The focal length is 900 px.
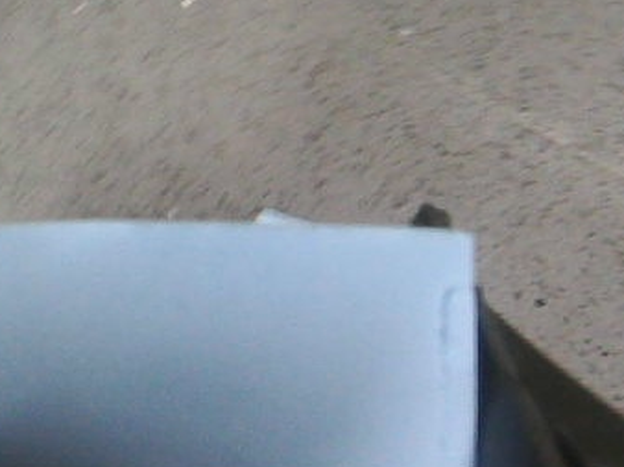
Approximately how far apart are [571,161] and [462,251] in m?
0.273

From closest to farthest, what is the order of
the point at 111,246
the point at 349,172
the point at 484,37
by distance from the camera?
the point at 111,246 → the point at 349,172 → the point at 484,37

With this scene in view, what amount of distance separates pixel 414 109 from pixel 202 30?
90 mm

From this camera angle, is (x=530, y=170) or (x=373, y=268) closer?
(x=373, y=268)

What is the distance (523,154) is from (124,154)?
15.0cm

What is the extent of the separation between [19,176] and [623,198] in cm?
22.1

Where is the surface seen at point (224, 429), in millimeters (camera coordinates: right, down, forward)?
(-8, 18, 85)

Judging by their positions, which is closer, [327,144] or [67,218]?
[67,218]

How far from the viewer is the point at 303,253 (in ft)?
0.282

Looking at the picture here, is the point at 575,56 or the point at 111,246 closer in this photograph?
the point at 111,246

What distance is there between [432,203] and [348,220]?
0.106 ft

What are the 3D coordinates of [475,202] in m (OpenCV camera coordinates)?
(0.059, -0.012, 0.341)

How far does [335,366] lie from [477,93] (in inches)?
11.35

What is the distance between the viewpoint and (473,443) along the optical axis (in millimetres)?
96

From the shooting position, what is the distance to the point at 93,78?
0.343m

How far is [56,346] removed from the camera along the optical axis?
0.083 meters

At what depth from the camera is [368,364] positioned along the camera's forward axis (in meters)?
0.088

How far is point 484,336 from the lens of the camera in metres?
0.101

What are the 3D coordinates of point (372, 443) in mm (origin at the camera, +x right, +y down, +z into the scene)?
(5, 19, 89)

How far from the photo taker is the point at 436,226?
0.332 meters

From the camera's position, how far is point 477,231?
1.102 ft

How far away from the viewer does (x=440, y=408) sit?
0.301 feet

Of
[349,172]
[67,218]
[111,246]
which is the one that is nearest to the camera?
[111,246]
